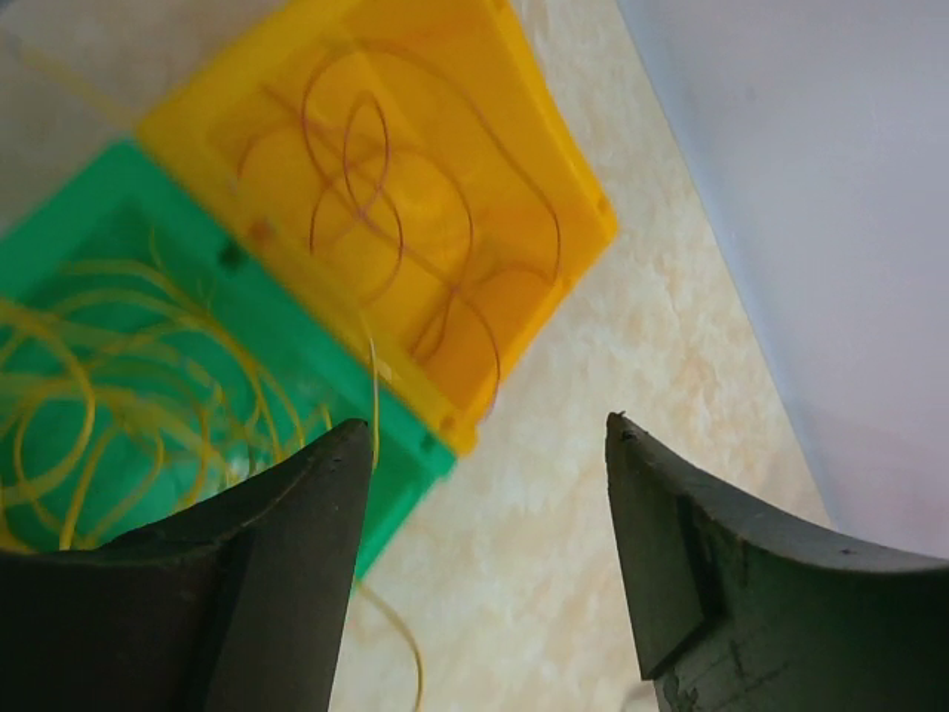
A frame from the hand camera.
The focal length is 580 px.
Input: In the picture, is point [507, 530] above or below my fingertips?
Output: In the picture, point [507, 530] is below the fingertips.
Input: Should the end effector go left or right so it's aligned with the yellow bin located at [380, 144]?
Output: Left, I think.
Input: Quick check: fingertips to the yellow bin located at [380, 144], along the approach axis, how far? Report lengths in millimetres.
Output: 149 mm forward.
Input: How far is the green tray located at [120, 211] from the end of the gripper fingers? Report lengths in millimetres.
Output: 100 mm.
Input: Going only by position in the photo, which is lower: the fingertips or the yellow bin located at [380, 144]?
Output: In the photo, the fingertips appear lower than the yellow bin located at [380, 144].
